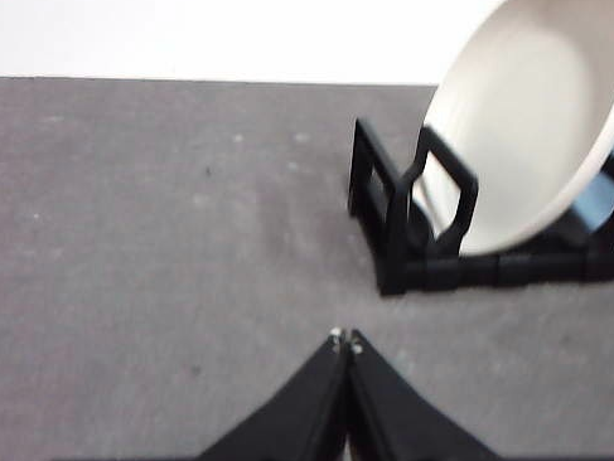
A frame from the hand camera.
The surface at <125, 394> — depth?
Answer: 29.4 centimetres
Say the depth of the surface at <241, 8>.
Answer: 72.2 centimetres
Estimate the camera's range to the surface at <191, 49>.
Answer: 74.0 centimetres
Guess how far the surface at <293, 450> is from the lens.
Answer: 8.1 centimetres
